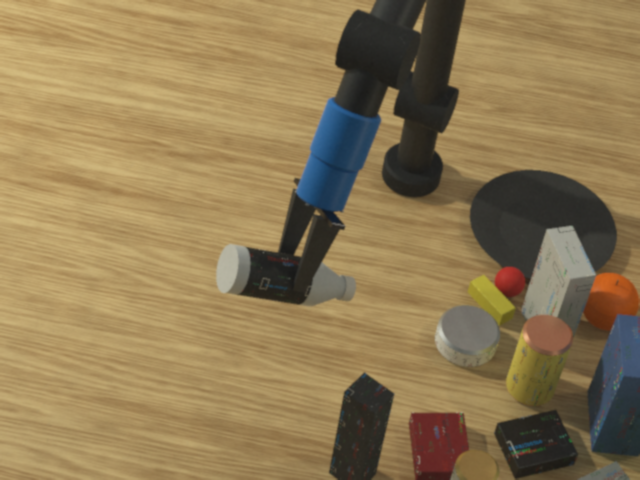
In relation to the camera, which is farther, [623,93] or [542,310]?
[623,93]

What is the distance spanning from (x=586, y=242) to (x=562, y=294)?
0.261 metres

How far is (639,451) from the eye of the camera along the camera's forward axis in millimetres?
2034

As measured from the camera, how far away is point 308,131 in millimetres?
2373

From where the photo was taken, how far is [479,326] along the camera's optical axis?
2.115m

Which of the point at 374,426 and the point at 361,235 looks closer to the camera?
the point at 374,426

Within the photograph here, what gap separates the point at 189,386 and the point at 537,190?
628 mm

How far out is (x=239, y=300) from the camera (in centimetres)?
214.8

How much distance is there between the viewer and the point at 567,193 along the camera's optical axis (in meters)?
2.326

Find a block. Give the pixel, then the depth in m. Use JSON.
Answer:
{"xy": [491, 299], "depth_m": 2.160}

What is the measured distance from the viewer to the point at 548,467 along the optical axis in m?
2.007

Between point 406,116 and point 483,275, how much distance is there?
0.249 metres

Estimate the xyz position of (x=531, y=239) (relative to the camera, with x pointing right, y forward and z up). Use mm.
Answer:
(307, 2269, 1)

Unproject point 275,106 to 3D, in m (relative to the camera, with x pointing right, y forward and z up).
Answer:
(-0.068, 2.401, 0.205)

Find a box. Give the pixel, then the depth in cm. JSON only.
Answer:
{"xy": [617, 392], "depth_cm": 193.9}

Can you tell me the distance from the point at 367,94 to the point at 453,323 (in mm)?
509

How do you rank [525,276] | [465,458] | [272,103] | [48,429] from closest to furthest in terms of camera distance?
[465,458] < [48,429] < [525,276] < [272,103]

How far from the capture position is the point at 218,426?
2011 millimetres

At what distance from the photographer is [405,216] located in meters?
2.279
